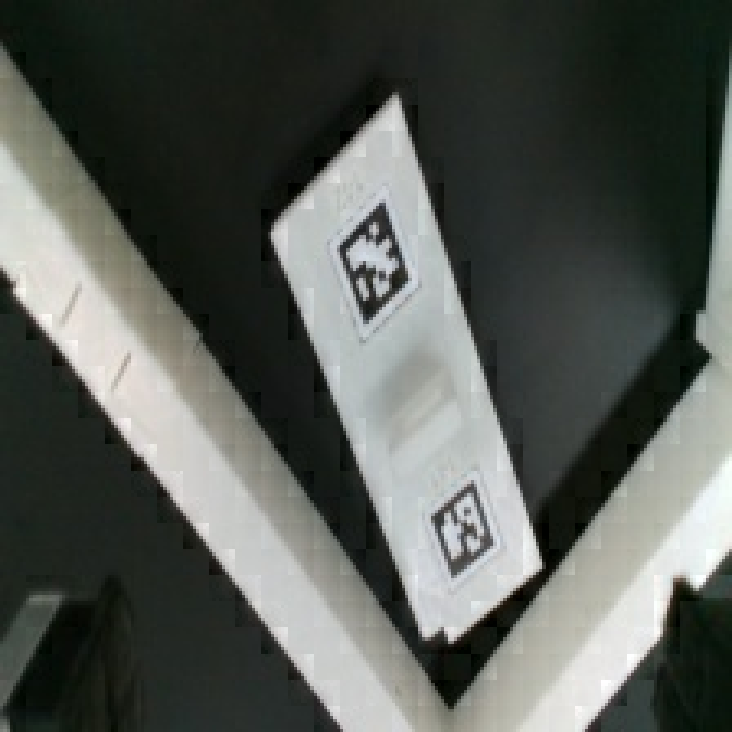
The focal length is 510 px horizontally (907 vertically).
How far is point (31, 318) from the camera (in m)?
0.204
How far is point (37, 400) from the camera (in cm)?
21.1
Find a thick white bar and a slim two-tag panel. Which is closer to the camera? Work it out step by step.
Thick white bar: at (165, 393), depth ≈ 17.9 cm
Slim two-tag panel: at (410, 393), depth ≈ 19.9 cm
Compare the depths: 17.9 < 19.9
Closer to the camera: thick white bar
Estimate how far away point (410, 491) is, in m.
0.208
